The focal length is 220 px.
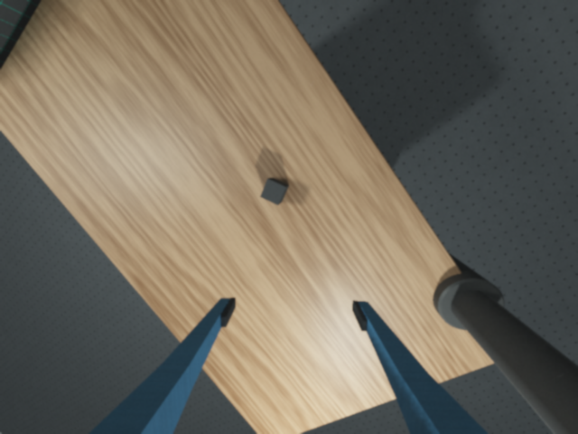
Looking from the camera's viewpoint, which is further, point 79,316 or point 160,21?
point 79,316

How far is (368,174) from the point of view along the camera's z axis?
12.98 inches

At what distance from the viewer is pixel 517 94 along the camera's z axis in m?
1.001

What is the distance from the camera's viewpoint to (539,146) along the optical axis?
1031 millimetres

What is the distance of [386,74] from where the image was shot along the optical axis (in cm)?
106.8

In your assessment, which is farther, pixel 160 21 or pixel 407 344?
pixel 407 344

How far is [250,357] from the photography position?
17.64 inches

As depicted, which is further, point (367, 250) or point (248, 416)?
point (248, 416)

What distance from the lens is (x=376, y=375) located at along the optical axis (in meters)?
0.408

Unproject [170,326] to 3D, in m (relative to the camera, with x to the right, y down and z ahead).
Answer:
(-0.256, 0.236, 0.465)

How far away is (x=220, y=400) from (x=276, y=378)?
72.29 inches

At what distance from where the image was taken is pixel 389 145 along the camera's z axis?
1.136 meters

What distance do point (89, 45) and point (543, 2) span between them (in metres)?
1.637

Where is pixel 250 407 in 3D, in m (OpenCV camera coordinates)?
(-0.085, 0.422, 0.480)

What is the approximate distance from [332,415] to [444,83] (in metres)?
1.370

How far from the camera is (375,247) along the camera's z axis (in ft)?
1.159

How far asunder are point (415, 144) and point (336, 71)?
550 mm
